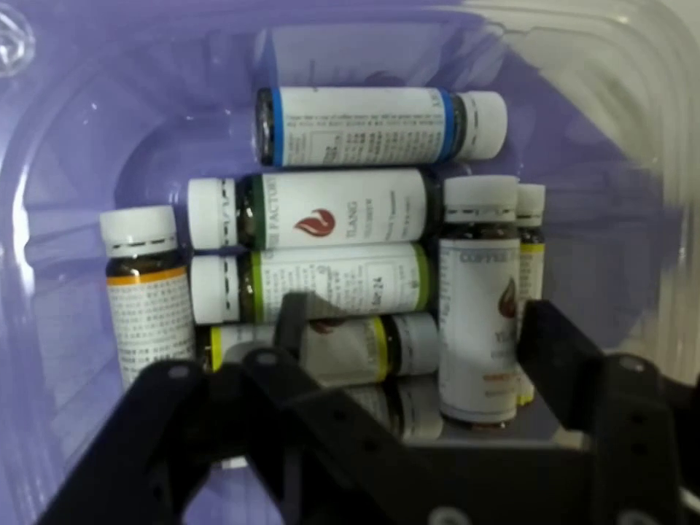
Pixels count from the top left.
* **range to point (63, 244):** 0.171m.
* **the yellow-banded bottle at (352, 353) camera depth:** 0.177m.
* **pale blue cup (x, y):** Not visible.
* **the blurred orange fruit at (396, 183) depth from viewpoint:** No blurred orange fruit visible.
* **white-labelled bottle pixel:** (478, 329)
